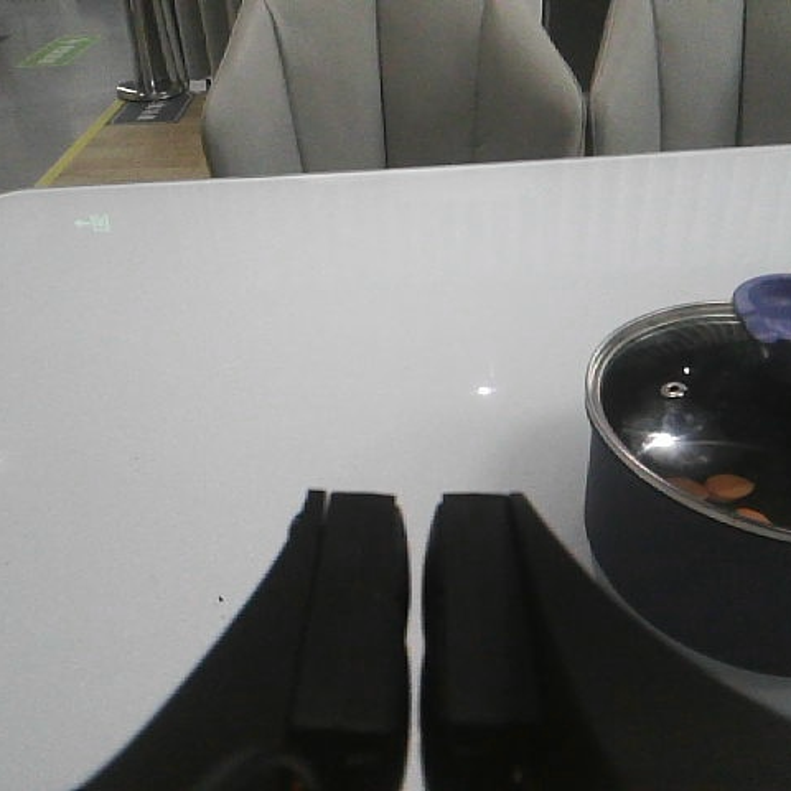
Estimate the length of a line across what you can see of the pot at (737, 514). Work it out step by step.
Physical size ~ 16.4 cm
Edge pixels: (764, 277), (764, 671)
Apparent size = 671 - 277 = 394 px
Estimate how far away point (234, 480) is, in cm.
46.2
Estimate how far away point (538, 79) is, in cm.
104.3
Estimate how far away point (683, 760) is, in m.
0.061
